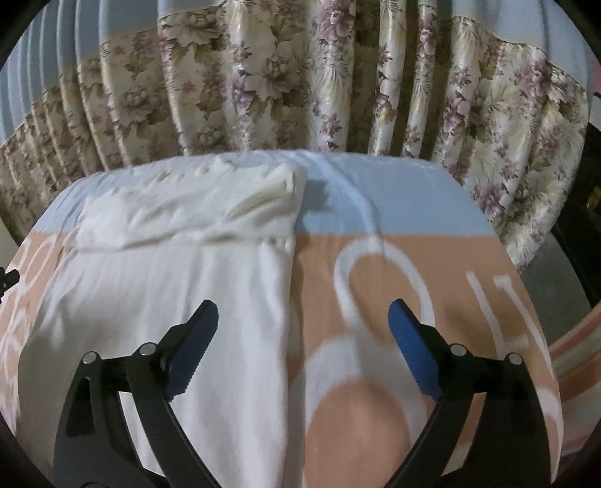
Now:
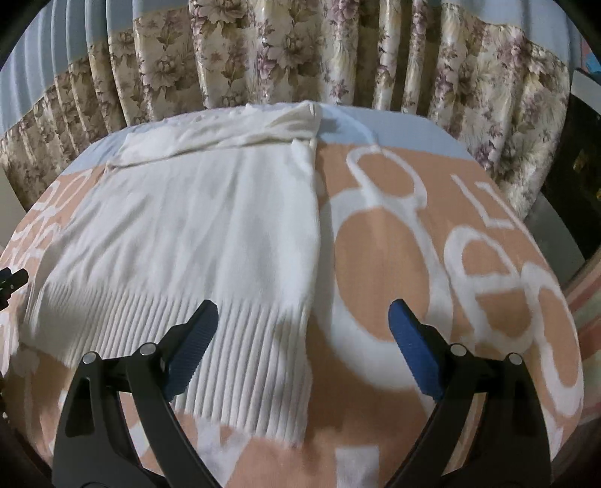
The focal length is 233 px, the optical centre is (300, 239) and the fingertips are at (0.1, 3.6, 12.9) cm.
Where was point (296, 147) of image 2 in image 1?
[264, 259]
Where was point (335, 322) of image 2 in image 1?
out of view
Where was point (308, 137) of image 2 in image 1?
[283, 235]
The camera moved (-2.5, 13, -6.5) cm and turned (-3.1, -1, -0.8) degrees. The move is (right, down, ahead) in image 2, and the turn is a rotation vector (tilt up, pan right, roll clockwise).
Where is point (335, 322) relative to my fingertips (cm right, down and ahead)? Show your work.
Same point in image 1: out of view, so can't triangulate
Depth ≈ 14.8 cm
Right of the camera ≈ 2.3 cm
Down from the camera ≈ 5.5 cm
Offset = (right, down, depth) - fingertips = (2.3, 5.5, 14.8) - (0.1, 3.6, 12.9) = (2.2, 1.9, 1.9) cm
Is that point where the fingertips would close? no
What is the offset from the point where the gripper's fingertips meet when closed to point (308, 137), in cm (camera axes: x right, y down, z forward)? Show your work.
Same point in image 1: (283, 235)
Lens distortion: too large to triangulate
Depth ≈ 31.1 cm
Right of the camera ≈ 1.1 cm
Down from the camera ≈ -14.6 cm
Offset = (right, down, depth) - fingertips = (1.1, -14.6, 31.1) - (0.1, 3.6, 12.9) = (1.0, -18.2, 18.2) cm
Is that point where the fingertips would close? no
